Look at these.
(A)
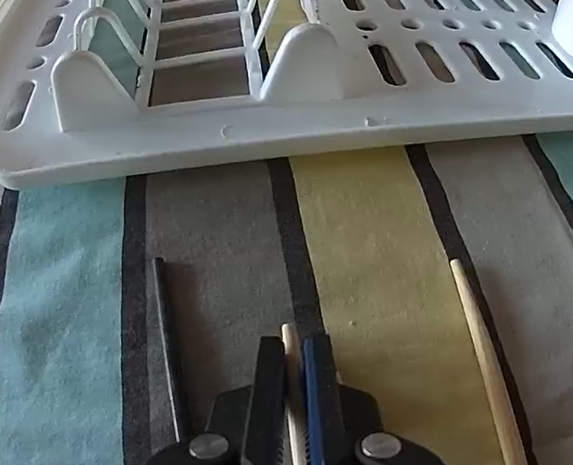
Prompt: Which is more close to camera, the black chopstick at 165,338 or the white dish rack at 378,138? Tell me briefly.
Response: The black chopstick, I think.

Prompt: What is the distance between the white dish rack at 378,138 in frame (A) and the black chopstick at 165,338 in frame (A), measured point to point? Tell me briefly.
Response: 94 millimeters

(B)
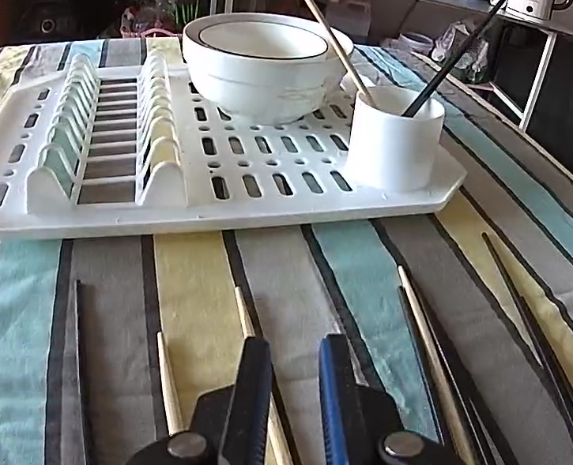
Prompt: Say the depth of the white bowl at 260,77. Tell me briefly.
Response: Close to 361 millimeters.

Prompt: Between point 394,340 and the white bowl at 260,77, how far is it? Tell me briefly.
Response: 222 millimeters or so.

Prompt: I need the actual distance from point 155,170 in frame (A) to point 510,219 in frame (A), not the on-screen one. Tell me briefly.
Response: Roughly 121 millimeters.

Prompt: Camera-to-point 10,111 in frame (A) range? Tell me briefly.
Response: Roughly 173 millimeters from the viewpoint.

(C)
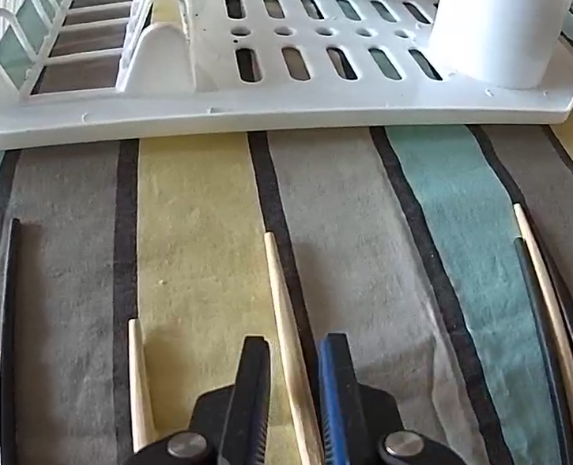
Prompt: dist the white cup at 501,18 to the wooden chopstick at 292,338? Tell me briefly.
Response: 171 millimeters

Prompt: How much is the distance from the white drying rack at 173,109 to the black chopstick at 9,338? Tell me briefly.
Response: Roughly 102 millimeters in a straight line.

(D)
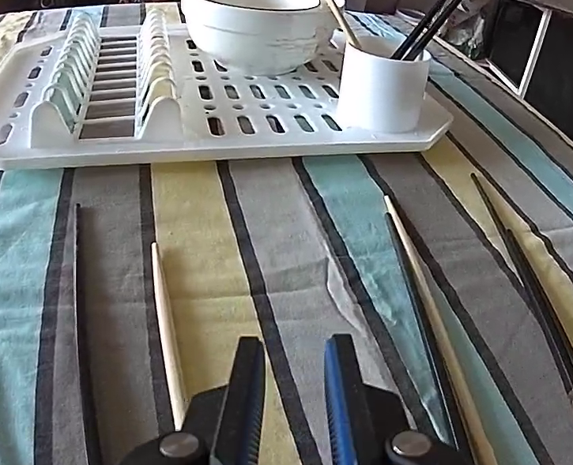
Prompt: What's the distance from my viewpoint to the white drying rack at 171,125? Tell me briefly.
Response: 310 millimeters or so.

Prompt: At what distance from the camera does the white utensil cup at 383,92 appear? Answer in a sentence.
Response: That's 341 millimeters.

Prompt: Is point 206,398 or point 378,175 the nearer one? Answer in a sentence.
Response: Point 206,398 is closest.

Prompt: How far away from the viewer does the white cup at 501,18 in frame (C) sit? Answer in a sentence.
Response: The depth is 193 millimeters.

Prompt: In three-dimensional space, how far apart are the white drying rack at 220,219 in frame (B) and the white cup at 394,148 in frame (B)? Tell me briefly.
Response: 131 millimeters or so.

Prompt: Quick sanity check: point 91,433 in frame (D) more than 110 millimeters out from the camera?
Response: yes

